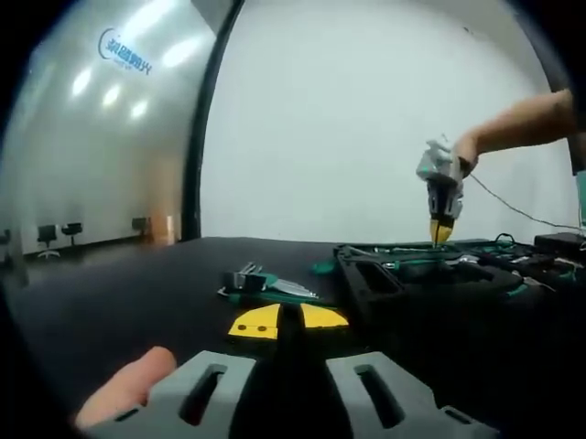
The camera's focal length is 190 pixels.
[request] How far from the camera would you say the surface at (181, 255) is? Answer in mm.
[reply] 375
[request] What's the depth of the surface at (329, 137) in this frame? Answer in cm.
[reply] 61.0
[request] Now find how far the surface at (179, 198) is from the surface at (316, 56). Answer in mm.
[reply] 787
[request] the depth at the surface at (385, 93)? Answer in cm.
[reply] 57.2
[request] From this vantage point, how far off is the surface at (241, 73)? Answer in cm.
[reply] 62.7
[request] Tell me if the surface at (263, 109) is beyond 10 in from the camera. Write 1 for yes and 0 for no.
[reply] 1
